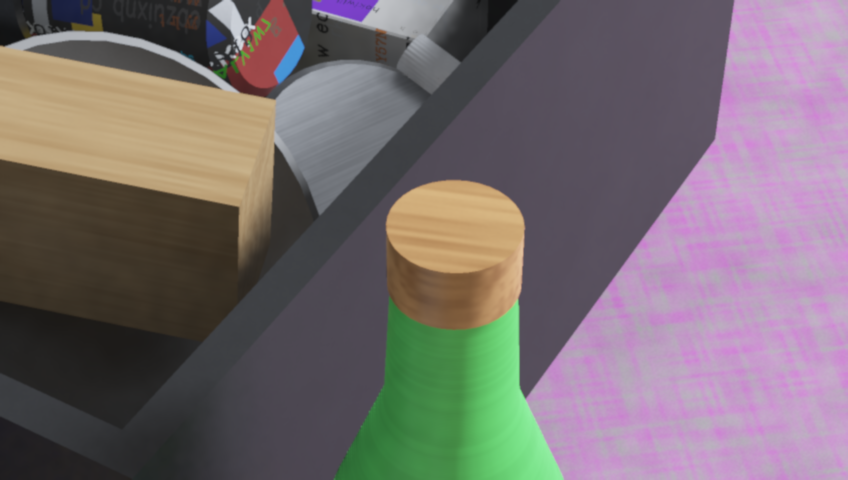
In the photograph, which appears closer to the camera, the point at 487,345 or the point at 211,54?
the point at 487,345

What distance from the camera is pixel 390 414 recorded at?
17.76 inches

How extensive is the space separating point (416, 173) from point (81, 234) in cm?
10.4

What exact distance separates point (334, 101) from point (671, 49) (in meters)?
0.124

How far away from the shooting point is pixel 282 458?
0.520m

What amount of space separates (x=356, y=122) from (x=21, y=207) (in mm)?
169

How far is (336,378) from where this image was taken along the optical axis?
534 millimetres

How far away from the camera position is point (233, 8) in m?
0.666

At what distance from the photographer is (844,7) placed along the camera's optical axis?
879 mm

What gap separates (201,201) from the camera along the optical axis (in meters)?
0.545

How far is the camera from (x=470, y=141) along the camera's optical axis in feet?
1.841

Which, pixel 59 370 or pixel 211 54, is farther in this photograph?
pixel 211 54

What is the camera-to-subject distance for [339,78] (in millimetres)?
706

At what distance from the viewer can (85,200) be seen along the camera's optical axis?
0.554 m

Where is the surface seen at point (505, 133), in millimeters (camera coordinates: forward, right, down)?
(584, 25, -32)

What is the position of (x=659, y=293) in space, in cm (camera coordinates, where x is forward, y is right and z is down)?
(74.1, 9.0, 2.0)

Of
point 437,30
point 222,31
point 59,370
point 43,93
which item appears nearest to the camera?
point 43,93

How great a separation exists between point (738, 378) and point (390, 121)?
0.158m

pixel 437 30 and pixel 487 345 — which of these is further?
pixel 437 30

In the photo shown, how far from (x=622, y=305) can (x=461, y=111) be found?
0.209 meters

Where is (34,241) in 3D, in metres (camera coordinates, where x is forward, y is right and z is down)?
(0.572, -0.115, 0.000)

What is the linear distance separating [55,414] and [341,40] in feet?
1.009

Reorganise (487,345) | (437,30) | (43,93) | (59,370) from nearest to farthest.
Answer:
(487,345) → (43,93) → (59,370) → (437,30)
